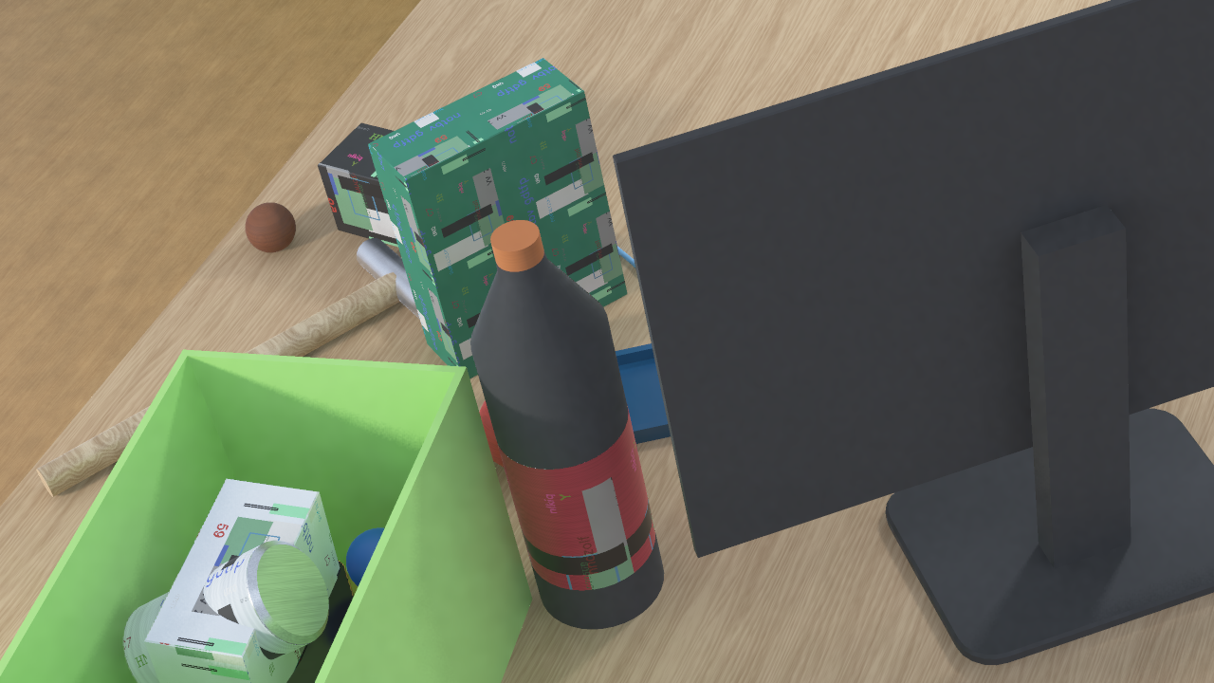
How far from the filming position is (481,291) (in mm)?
1668

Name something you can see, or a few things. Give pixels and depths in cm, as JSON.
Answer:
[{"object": "monitor", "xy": [956, 318], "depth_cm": 132.5}, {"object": "box", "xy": [225, 536], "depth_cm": 134.8}]

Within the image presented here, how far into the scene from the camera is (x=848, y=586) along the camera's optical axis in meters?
1.48

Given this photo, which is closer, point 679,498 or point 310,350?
point 679,498

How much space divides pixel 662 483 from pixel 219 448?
321 mm

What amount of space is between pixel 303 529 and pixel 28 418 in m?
1.83

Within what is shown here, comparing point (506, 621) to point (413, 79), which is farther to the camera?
point (413, 79)

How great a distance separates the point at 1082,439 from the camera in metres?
1.38

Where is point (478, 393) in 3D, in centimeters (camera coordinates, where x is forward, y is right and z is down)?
(169.4, -9.9, 4.0)

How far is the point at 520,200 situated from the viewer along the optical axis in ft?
5.39

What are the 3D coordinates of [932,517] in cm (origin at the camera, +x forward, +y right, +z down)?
(150.4, 22.3, 12.1)

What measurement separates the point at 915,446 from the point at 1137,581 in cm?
18.3

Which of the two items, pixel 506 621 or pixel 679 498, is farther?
pixel 679 498

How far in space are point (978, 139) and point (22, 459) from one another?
6.744ft

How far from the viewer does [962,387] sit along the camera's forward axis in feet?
4.47

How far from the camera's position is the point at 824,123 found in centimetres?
120.7

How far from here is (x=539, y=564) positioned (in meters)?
1.47

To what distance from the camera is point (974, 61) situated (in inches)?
47.63
